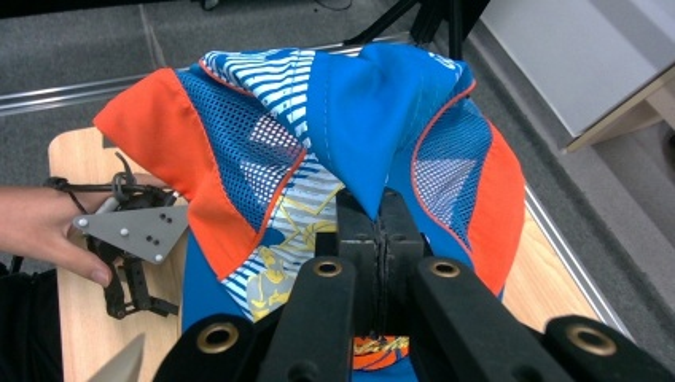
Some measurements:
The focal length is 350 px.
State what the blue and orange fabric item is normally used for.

It appears to be a garment, which is normally worn on the body.

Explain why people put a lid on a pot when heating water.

A lid keeps heat and steam in, so the water boils faster.

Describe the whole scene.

A black gripper is holding up a blue and orange garment with mesh panels above a light wooden surface. On the left, a person's hand is next to a black and grey mechanical device. Grey flooring is visible around the work area.

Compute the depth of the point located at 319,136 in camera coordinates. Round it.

0.10 m from the camera.

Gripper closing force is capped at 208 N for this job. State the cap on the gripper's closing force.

The closing force is capped at 208 N.

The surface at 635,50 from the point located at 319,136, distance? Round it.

Around 1.45 m, point to point.

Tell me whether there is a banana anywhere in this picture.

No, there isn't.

